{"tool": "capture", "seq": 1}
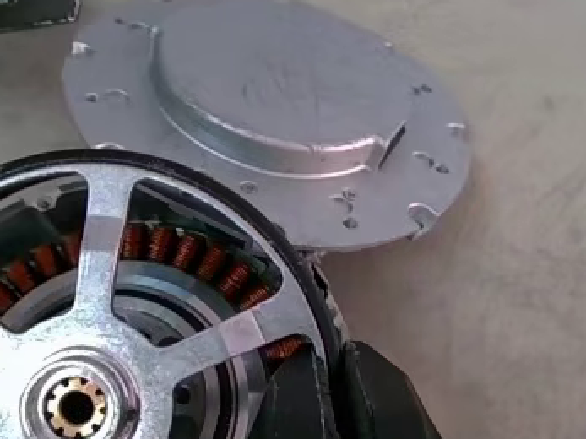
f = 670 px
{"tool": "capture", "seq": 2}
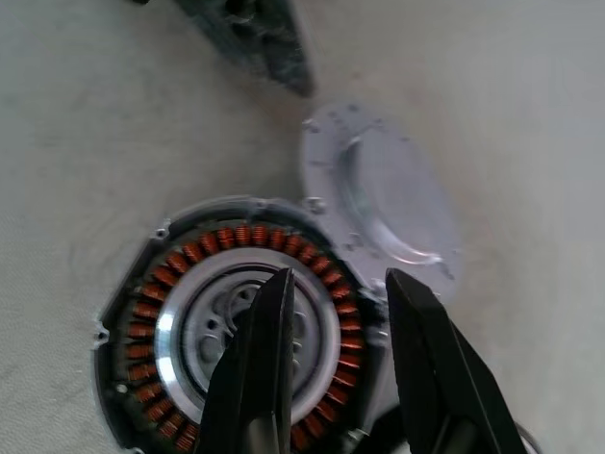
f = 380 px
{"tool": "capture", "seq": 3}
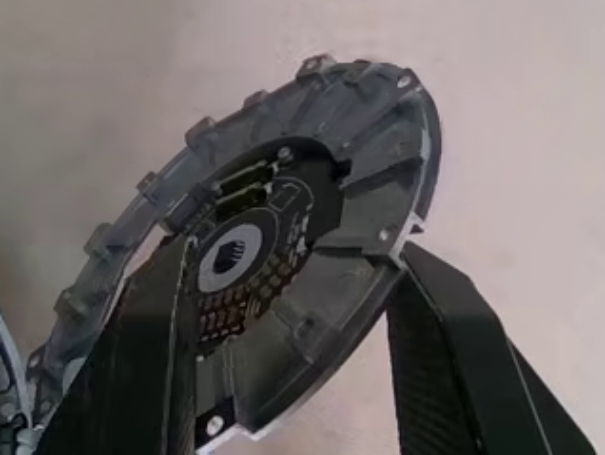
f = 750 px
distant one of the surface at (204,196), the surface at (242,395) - the surface at (204,196)
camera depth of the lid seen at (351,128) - 11.1cm
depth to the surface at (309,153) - 11.8cm
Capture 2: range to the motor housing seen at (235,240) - 11.4cm
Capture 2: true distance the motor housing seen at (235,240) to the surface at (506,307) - 15.9cm
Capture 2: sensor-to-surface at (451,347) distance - 7.2cm
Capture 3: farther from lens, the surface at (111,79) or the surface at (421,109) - the surface at (111,79)
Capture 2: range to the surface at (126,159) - 15.7cm
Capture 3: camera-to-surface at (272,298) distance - 10.3cm
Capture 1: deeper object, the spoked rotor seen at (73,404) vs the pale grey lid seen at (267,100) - the pale grey lid
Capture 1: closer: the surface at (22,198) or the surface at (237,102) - the surface at (22,198)
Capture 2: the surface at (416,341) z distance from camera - 7.6cm
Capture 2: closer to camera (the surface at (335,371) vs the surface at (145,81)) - the surface at (335,371)
